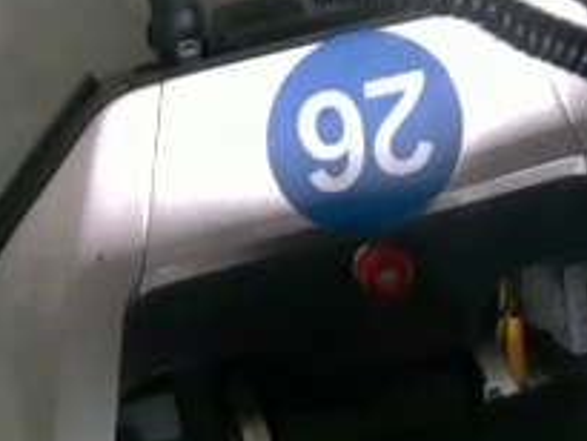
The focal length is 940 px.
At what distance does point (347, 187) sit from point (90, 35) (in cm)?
26.8

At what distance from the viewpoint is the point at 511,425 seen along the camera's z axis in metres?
0.42

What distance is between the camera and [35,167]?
429 millimetres

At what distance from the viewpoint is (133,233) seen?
1.433 feet

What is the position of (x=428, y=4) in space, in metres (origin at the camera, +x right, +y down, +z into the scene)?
(0.062, -0.103, 0.443)

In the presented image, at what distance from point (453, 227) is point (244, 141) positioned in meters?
0.12

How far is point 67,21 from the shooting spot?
626 mm

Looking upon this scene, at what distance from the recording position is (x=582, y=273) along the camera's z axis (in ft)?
1.77

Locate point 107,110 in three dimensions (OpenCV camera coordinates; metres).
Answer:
(-0.086, -0.051, 0.420)

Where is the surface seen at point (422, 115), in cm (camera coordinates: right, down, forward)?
(6.1, -5.1, 45.8)

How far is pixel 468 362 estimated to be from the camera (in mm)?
548

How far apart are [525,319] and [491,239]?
0.08m

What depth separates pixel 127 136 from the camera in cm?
42.3

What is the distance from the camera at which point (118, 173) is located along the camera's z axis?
0.43 meters

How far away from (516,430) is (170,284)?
170 mm

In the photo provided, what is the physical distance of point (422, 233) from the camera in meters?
0.48

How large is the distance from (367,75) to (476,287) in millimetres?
137

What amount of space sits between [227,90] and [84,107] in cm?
6.7
